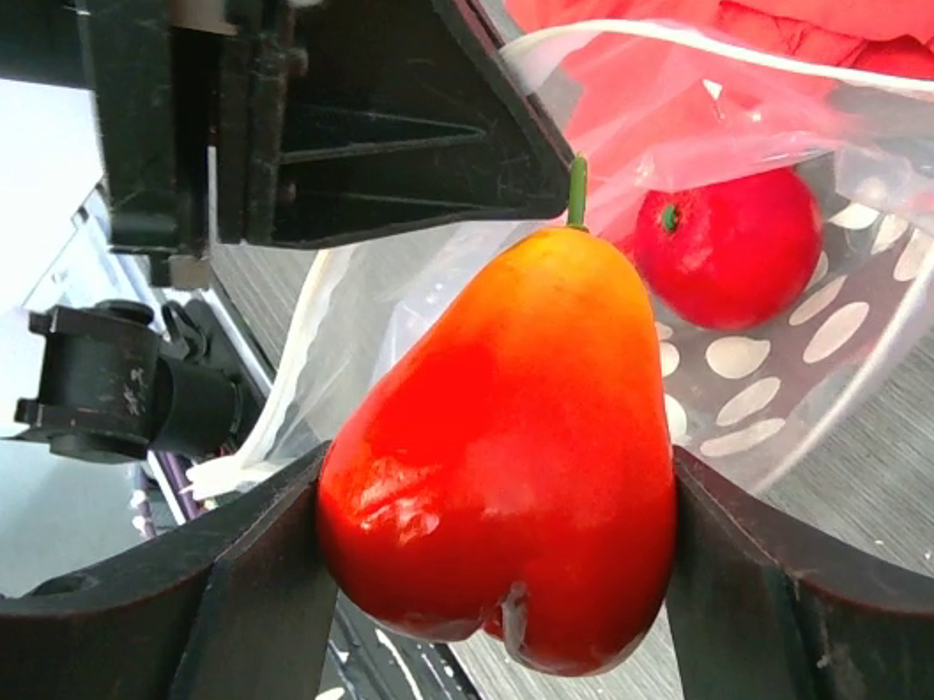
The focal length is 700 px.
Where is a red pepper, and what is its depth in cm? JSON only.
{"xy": [497, 497], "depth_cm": 10.2}
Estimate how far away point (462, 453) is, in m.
0.104
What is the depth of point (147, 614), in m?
0.065
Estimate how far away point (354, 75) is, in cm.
13.2
